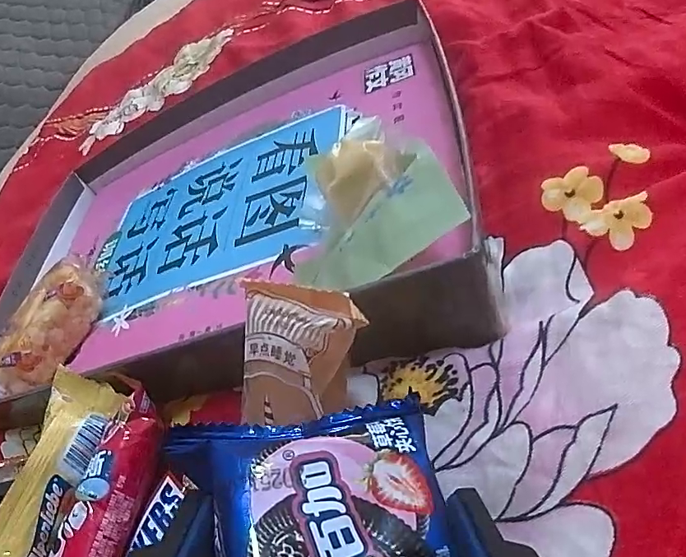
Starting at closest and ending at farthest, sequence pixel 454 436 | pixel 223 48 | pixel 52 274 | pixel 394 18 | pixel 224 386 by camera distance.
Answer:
pixel 454 436 < pixel 224 386 < pixel 52 274 < pixel 394 18 < pixel 223 48

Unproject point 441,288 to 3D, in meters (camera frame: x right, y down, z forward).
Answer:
(0.026, 0.002, 0.134)

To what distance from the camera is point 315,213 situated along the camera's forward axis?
0.22 metres

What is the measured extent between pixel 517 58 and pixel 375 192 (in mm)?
131

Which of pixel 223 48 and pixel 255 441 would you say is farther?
pixel 223 48

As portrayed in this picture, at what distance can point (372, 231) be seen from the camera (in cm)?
15.7

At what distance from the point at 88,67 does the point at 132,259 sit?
0.80 m

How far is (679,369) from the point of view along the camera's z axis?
0.345 feet

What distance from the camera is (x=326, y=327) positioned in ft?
0.40

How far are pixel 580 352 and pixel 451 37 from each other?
226 millimetres

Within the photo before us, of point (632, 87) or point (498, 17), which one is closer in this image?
point (632, 87)

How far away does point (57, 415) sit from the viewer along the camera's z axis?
15.3 cm

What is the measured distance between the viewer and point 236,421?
166mm

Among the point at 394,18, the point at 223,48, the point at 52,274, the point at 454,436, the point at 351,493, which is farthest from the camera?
the point at 223,48

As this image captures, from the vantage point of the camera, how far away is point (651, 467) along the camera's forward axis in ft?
0.31

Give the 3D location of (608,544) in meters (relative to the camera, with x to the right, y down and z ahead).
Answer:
(0.061, 0.057, 0.090)

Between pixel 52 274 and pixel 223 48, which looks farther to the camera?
pixel 223 48

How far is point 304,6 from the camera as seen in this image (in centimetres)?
40.9

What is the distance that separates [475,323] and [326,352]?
1.84 inches

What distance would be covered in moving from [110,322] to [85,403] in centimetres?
9.5

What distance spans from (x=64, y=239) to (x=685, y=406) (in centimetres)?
39.1

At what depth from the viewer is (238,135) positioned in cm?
31.6

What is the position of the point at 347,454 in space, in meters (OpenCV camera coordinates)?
(0.001, 0.038, 0.105)
